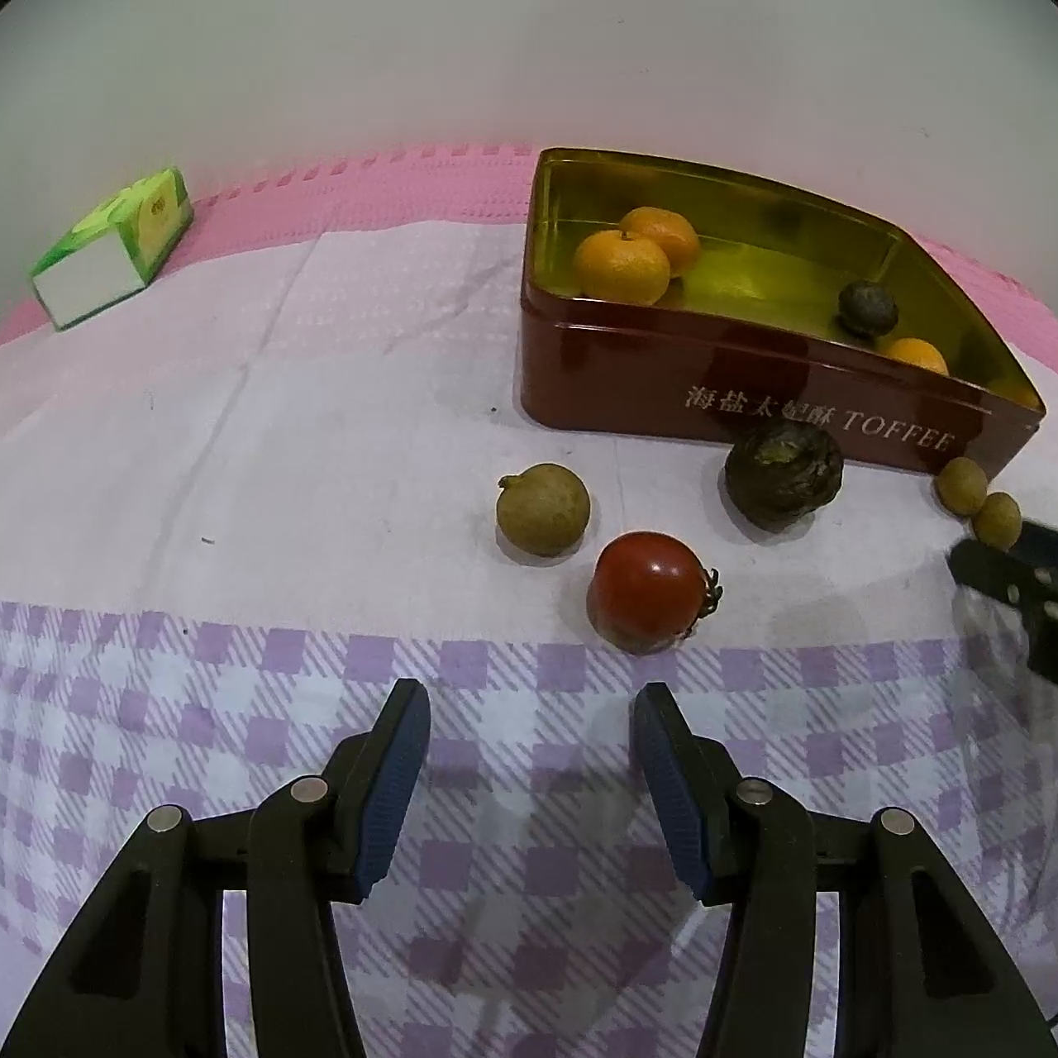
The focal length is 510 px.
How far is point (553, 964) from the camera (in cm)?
9.4
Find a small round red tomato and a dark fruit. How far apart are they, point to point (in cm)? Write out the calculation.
Small round red tomato: pixel (648, 594), depth ~ 11.9 cm
Dark fruit: pixel (785, 472), depth ~ 13.5 cm
Offset across the image ~ 5.8 cm
Depth offset = 13.5 - 11.9 = 1.6 cm
Straight-line distance = sqrt(offset across the image**2 + depth offset**2) = sqrt(5.8**2 + 1.6**2) = 6.0 cm
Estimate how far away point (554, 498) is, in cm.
13.1
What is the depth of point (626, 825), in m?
0.11
